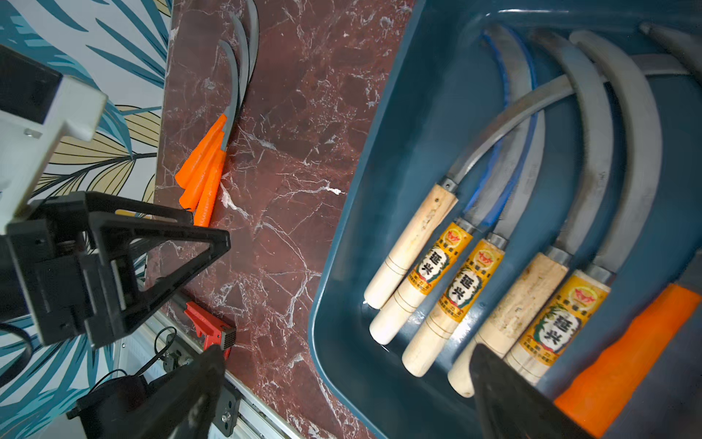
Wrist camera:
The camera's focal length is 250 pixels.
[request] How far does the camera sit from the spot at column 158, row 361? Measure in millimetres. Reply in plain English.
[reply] The distance from the camera to the spot at column 158, row 361 is 458 mm.
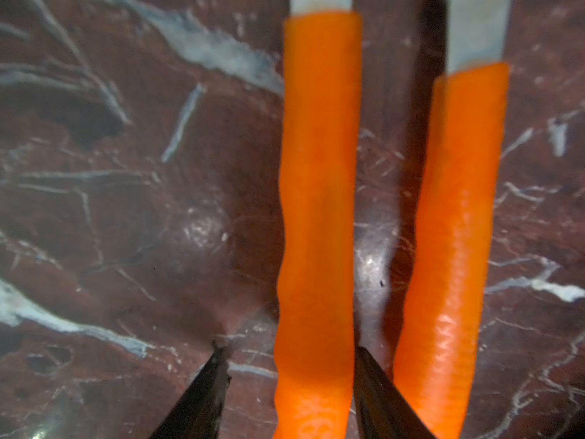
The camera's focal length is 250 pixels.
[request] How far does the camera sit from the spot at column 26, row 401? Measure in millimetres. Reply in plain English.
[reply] The distance from the camera to the spot at column 26, row 401 is 112 mm.
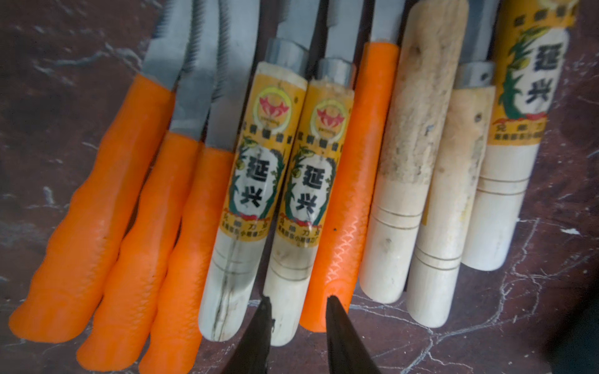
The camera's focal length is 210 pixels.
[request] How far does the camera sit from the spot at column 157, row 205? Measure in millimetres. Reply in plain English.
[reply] The distance from the camera to the spot at column 157, row 205 is 95 mm.
